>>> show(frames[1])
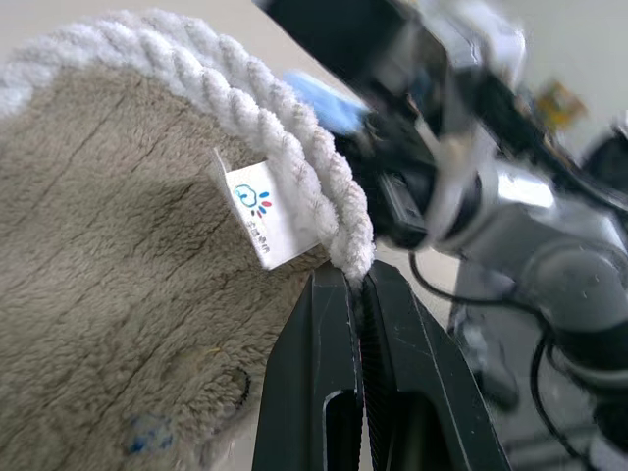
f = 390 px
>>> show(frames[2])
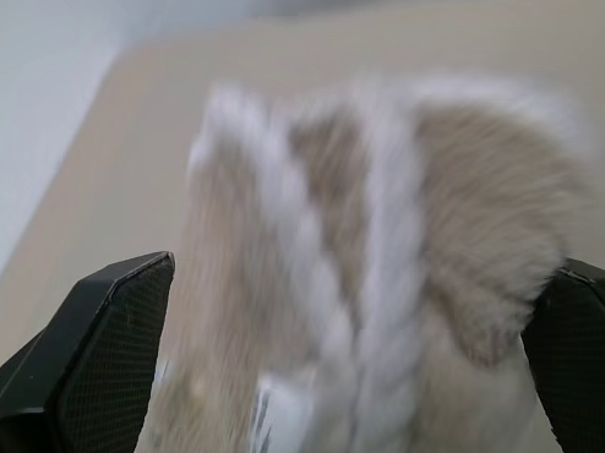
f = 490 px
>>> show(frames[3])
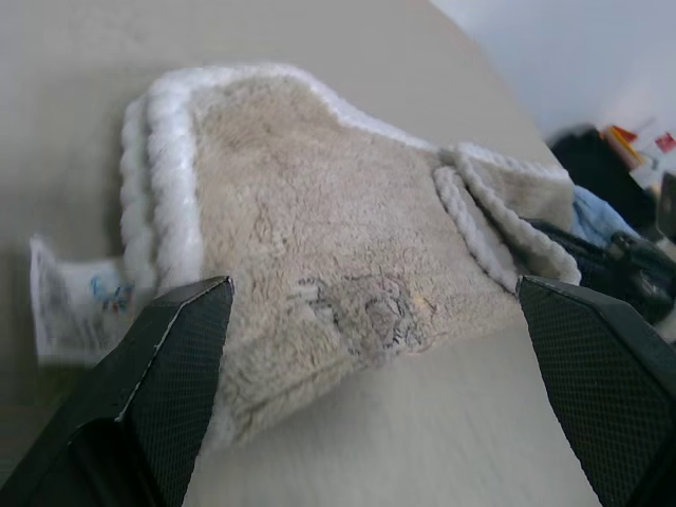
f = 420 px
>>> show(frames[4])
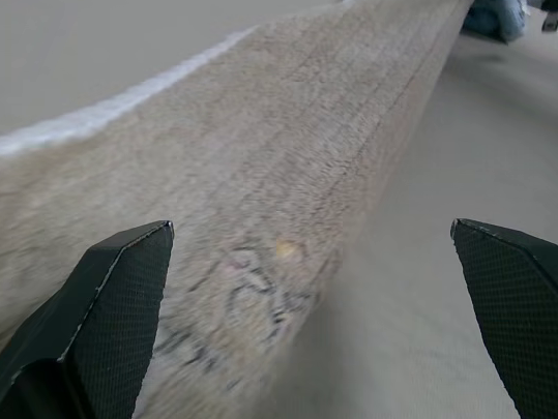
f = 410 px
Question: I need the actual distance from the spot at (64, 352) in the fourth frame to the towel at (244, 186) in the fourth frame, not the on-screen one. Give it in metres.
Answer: 0.076 m

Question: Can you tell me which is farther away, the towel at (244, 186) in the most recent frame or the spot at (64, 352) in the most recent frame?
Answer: the towel at (244, 186) in the most recent frame

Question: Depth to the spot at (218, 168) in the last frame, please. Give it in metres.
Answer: 0.129 m

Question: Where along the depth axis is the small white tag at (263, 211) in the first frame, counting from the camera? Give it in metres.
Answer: 0.099 m

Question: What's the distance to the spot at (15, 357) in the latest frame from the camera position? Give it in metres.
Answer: 0.056 m

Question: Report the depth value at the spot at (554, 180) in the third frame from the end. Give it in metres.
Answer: 0.083 m

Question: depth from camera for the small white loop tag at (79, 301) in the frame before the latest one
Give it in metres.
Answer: 0.084 m

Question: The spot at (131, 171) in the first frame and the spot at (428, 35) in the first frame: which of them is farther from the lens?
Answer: the spot at (428, 35) in the first frame

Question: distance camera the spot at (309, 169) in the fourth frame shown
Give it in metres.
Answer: 0.137 m

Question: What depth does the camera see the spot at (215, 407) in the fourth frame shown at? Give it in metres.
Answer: 0.092 m

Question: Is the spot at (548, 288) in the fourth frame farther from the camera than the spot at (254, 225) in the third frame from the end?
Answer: no

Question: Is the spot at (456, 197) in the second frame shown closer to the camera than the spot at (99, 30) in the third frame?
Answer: yes

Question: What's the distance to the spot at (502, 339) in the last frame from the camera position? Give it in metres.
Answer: 0.082 m

